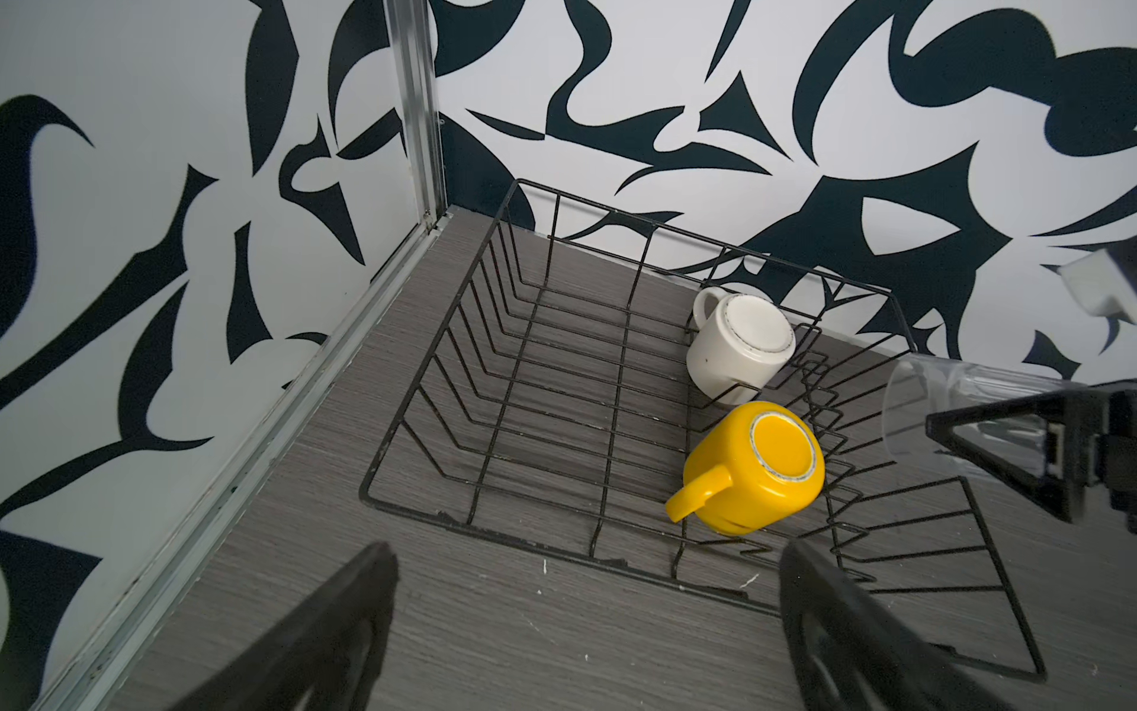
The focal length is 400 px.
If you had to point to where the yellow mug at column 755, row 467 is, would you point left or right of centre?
Right
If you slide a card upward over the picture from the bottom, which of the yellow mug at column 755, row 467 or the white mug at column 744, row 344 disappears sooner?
The yellow mug
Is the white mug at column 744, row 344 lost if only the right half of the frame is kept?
No
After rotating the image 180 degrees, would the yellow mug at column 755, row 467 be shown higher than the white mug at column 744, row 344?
Yes
